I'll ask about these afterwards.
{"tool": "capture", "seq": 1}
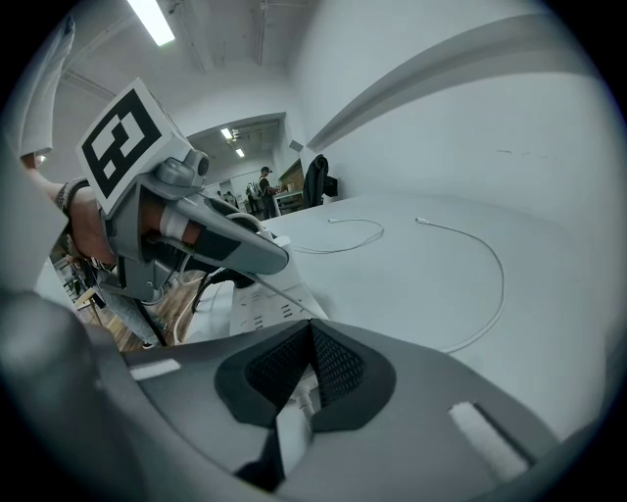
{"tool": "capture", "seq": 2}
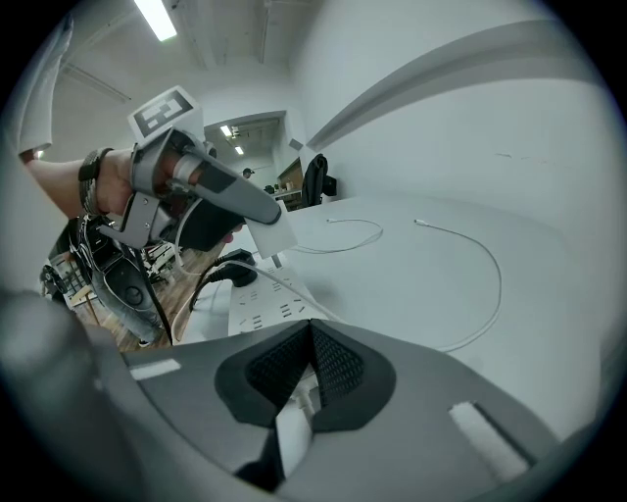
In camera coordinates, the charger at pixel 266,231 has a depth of 14.2 cm.
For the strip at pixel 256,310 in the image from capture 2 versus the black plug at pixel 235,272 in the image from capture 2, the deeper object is the black plug.
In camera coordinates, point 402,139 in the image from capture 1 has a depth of 77.9 cm.
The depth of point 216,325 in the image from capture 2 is 15.5 cm.
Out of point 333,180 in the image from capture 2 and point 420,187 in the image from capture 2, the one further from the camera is point 333,180 in the image from capture 2.
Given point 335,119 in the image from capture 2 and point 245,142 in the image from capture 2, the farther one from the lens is point 245,142 in the image from capture 2.
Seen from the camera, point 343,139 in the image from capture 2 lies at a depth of 141.6 cm.
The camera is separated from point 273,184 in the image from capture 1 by 508.7 cm.
